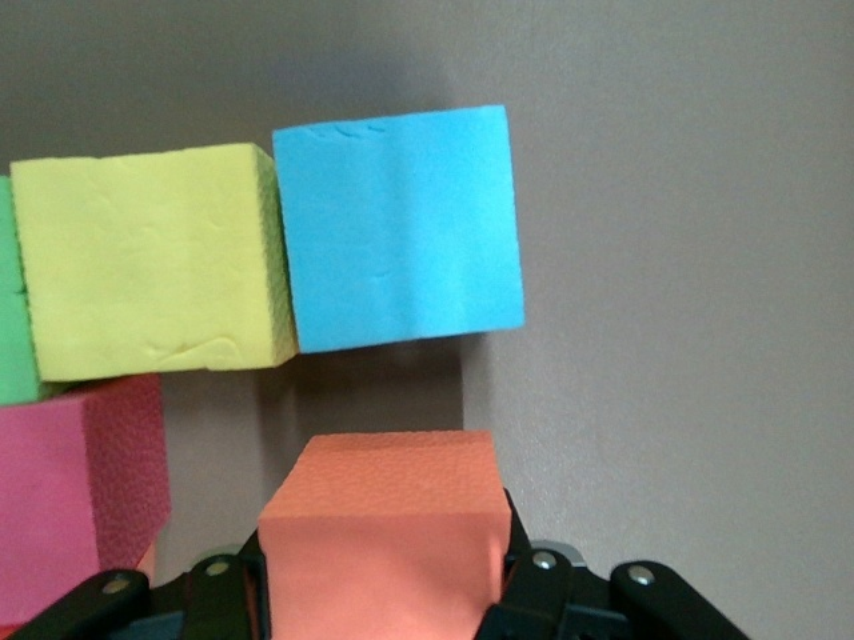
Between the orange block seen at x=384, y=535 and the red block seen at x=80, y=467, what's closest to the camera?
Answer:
Looks like the orange block.
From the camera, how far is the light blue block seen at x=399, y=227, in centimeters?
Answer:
Looks like 13.5 centimeters.
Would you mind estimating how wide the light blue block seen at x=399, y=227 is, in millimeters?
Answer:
I'd estimate 61 millimeters.
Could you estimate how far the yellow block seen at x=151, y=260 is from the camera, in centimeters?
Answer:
Roughly 13.4 centimeters from the viewpoint.
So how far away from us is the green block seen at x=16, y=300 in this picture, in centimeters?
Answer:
Roughly 13.3 centimeters from the viewpoint.
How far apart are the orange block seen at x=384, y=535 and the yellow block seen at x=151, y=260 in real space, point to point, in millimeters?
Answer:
Just about 92 millimeters.
